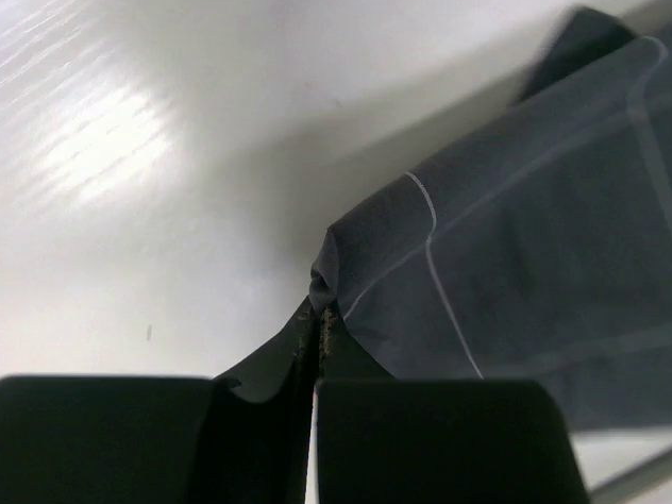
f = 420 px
Is the surface at (447, 265) more remote from the camera than the surface at (380, 147)? (Y/N)
Answer:
Y.
What distance is there between the surface at (179, 317) and the surface at (71, 35), in centimeters?
Answer:
11.9
Would you say the surface at (71, 35) sits under 20 cm away from the camera? (Y/N)
Answer:
Y.
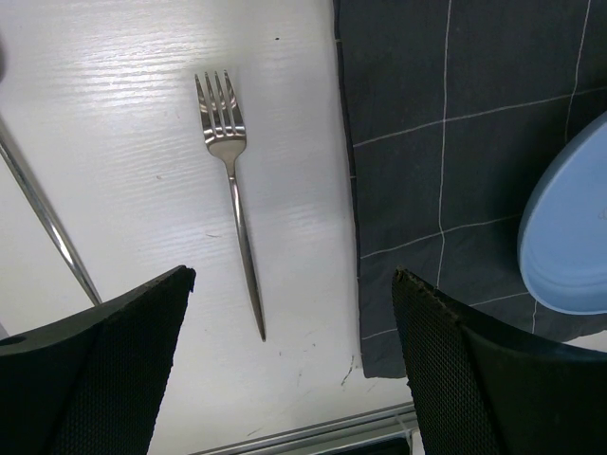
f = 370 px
Is the surface at (20, 20) more remote from the camera than the surface at (159, 245)? (Y/N)
Answer:
N.
What distance is there between the surface at (99, 55) and the surface at (495, 337), in centimeters?
Answer:
24.5
Would you say the surface at (404, 15) sits under 30 cm away from the camera? (Y/N)
Answer:
Y.
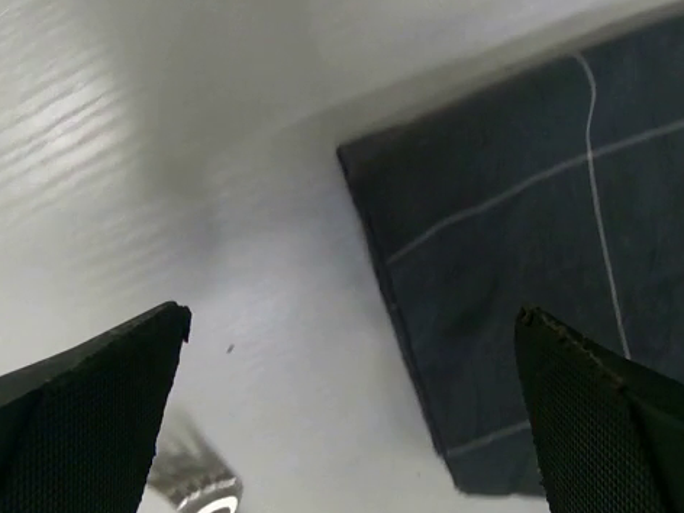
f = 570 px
What distance is there between the surface at (118, 232) and the surface at (57, 248), in centimeters?
Answer:
1.8
Would you say the surface at (57, 248) sits under 30 cm away from the camera? (Y/N)
Answer:
Y.
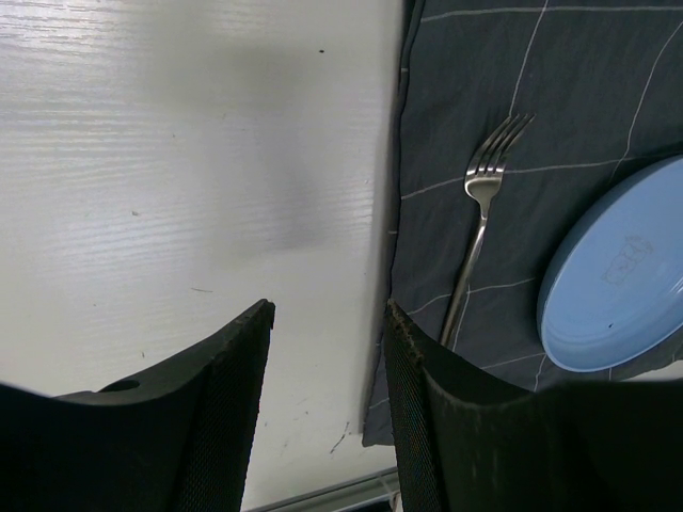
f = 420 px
What distance is there between the surface at (442, 198) and the surface at (95, 278), in centimeters?
Answer:
19.4
Would you say the surface at (445, 168) sits under 20 cm away from the camera? (Y/N)
Answer:
N.
